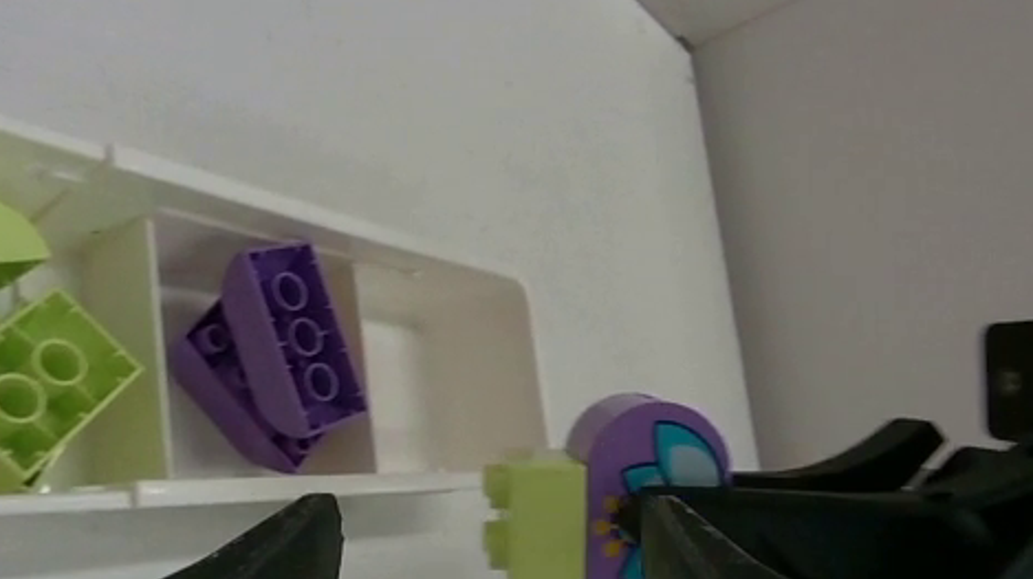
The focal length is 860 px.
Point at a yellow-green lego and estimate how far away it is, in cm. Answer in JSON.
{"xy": [534, 540], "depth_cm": 21.5}
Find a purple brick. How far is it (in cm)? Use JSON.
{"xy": [294, 351], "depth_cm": 28.6}
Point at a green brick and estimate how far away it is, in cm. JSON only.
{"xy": [14, 397], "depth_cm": 21.5}
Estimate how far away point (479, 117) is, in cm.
49.7
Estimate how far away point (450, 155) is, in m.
0.467
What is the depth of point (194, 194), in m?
0.254
